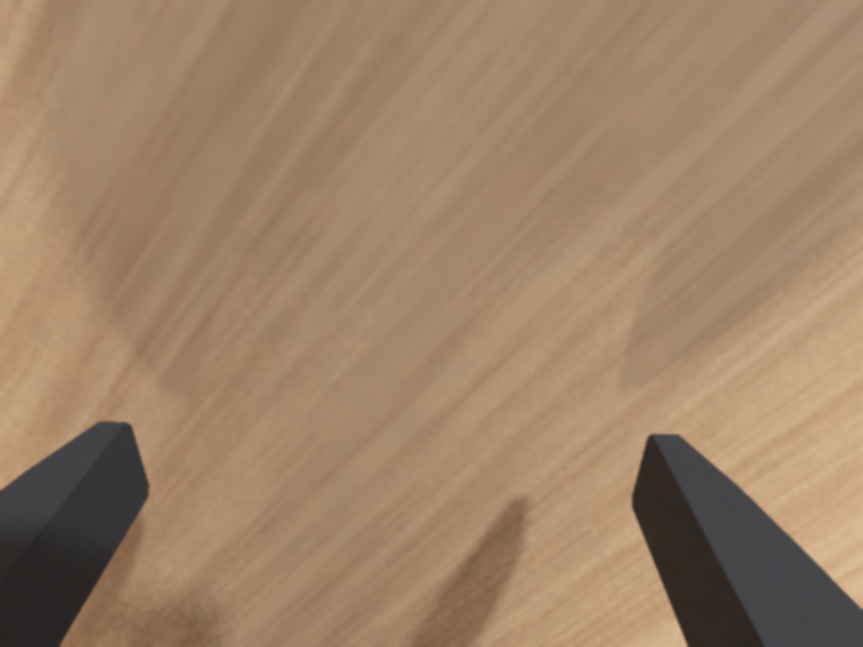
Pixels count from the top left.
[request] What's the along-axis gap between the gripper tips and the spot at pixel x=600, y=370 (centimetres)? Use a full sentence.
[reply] Along the gripper's pointing direction, the spot at pixel x=600, y=370 lies ahead of the fingertips by 1.9 centimetres.
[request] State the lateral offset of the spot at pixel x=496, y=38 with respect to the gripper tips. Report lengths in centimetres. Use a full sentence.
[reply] The lateral shift required before the jaws line up with the spot at pixel x=496, y=38 is 1.5 centimetres to the right.
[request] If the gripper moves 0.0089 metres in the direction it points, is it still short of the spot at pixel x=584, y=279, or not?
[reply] yes
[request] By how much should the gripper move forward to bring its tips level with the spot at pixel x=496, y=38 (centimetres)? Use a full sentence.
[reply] Along where the gripper points, the separation between its tips and the spot at pixel x=496, y=38 is 1.9 centimetres.
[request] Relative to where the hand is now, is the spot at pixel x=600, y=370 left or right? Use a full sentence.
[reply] The spot at pixel x=600, y=370 is positioned to the gripper's right.
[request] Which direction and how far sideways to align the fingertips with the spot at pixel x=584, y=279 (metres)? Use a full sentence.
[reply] Lining my fingers up with the spot at pixel x=584, y=279 takes a sideways move of 0.031 metres to the right.
